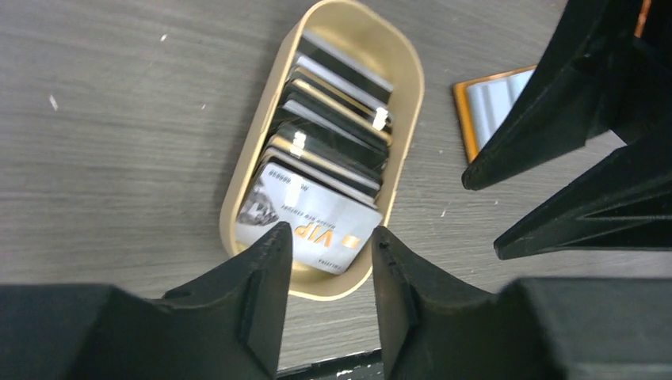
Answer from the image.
Q1. Where along the depth axis is the tan oval dish near (238,198), counting from the camera?
A1. 18.6 cm

Q2. Where along the depth axis is the spot at pixel (171,260), counting from the camera?
A2. 20.9 cm

Q3. Where along the depth axis is the spot at pixel (230,164), counting from the camera?
A3. 22.5 cm

Q4. Where along the depth axis is the spot at pixel (313,84), counting from the camera?
A4. 22.7 cm

Q5. Where along the depth axis is the spot at pixel (53,359), counting from the camera?
A5. 3.0 cm

Q6. Where along the depth axis is the spot at pixel (480,28), counting from the camera?
A6. 34.4 cm

Q7. Which sits closer to the camera, the spot at pixel (666,235) or the spot at pixel (477,239), in this frame?
A7. the spot at pixel (666,235)

